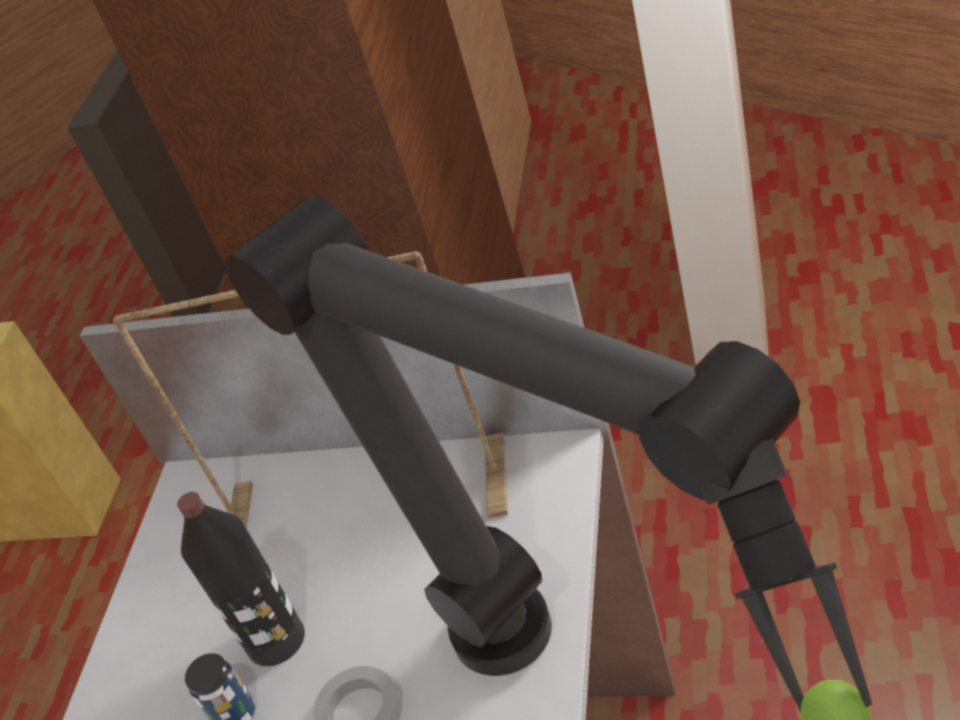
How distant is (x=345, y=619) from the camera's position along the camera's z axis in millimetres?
1719

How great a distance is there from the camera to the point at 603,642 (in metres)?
2.277

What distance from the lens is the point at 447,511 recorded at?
4.768ft

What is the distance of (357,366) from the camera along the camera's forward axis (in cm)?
133.6

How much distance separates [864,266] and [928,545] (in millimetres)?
896

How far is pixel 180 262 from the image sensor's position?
353.4 cm

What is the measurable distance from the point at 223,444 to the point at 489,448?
48.2 cm

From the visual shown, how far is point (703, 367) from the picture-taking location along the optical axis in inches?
44.93

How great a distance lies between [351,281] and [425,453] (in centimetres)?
26.6

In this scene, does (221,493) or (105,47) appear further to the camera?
(105,47)

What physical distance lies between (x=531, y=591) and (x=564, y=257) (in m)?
1.986

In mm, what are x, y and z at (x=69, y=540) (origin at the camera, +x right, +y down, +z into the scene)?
(-1053, 463, 3109)

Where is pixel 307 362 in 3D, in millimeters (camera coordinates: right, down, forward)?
(-262, 4, 1842)

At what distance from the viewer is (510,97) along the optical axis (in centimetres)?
372.6

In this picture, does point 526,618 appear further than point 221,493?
No

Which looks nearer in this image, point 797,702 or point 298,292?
point 797,702

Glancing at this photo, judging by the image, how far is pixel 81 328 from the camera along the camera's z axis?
3.783 metres

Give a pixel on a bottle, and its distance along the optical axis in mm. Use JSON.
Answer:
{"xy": [239, 582], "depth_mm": 1572}
